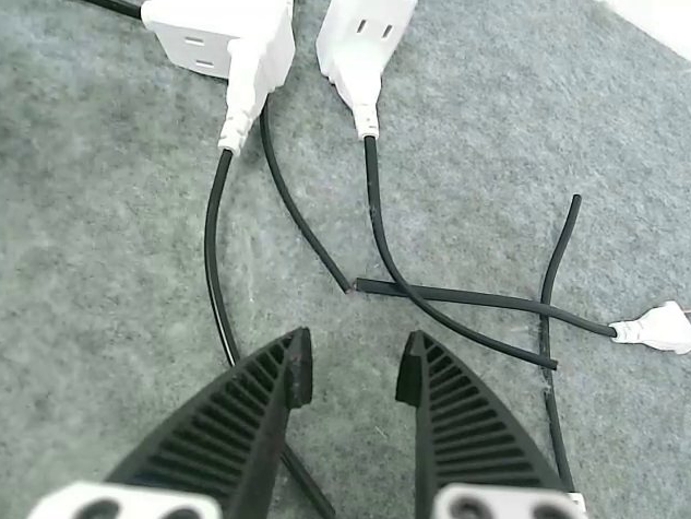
Q1. From where this photo was taken, how far away is the spot at pixel (6, 37) (centimetres)?
A1. approx. 17.8 cm

Q2. Depth estimate for the spot at pixel (40, 130), please. Use centimetres.
A2. approx. 16.9 cm

Q3. Given 40 cm, is the spot at pixel (364, 379) nearer the camera than that?
A3. yep

